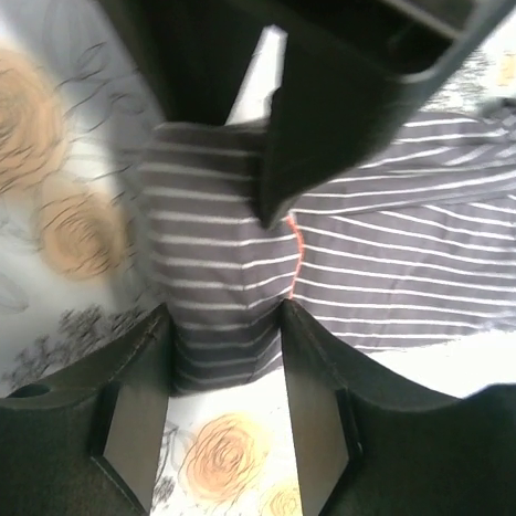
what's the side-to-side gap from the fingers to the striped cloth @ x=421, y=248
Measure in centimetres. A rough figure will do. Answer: 8 centimetres right
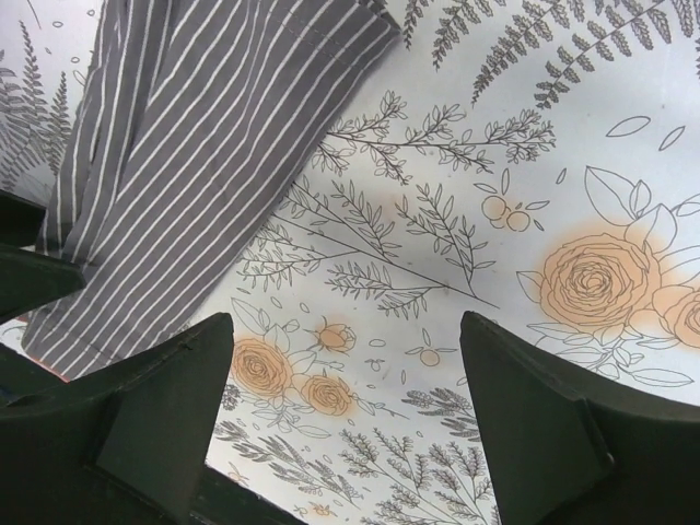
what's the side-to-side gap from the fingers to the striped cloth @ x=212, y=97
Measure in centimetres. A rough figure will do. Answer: 5 centimetres left
